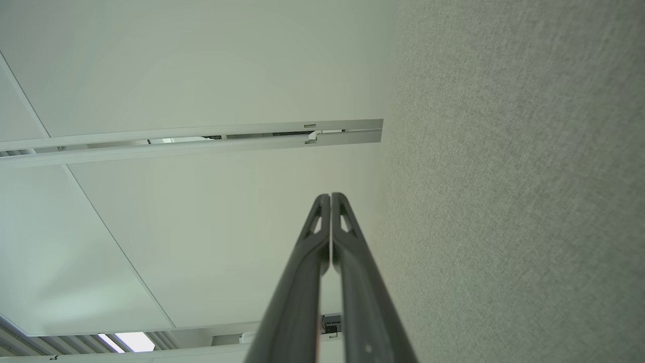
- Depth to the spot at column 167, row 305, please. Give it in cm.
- It's 117.4 cm away.
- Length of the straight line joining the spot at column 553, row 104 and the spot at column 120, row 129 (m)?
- Around 0.924 m, point to point.
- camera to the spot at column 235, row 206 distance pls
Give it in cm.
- About 88.6 cm from the camera.
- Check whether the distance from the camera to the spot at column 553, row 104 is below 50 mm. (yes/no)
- No.
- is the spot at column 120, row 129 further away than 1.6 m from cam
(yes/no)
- No.
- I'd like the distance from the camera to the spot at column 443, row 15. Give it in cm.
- Looks like 21.2 cm.
